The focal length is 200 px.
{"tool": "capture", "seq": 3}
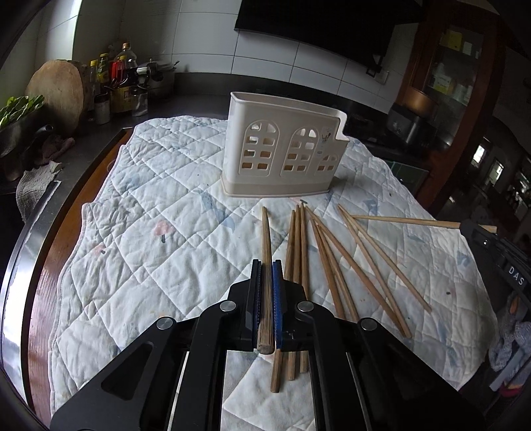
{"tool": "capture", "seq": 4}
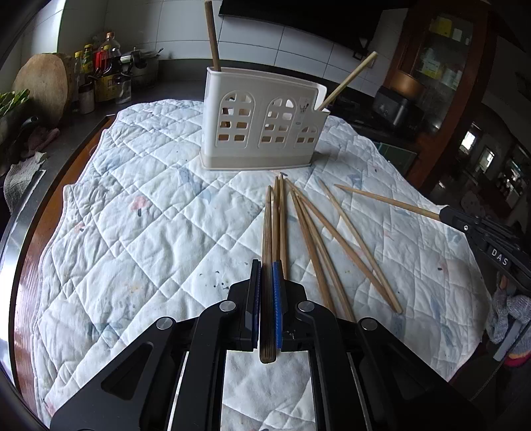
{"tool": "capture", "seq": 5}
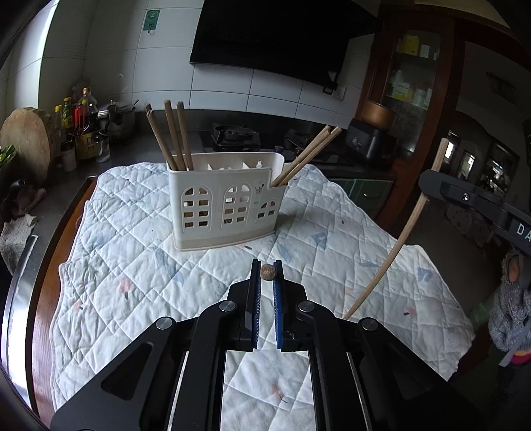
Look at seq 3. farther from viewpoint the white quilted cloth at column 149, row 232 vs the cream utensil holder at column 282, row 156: cream utensil holder
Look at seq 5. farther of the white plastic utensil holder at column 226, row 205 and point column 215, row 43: point column 215, row 43
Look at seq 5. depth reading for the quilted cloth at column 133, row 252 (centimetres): 28.3
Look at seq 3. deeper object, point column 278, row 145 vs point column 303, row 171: point column 303, row 171
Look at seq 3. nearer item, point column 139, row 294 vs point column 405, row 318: point column 139, row 294
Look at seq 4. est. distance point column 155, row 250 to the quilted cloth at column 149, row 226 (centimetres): 3.4
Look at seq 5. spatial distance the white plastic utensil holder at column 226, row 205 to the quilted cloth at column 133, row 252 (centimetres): 17.9
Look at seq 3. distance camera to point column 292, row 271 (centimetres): 22.0
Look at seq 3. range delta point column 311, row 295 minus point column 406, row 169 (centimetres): -68.7
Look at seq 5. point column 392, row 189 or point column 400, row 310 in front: point column 400, row 310
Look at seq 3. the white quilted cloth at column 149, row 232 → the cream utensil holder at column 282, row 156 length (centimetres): 20.1
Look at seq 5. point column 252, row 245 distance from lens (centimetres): 35.7
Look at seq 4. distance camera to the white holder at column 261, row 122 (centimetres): 25.5
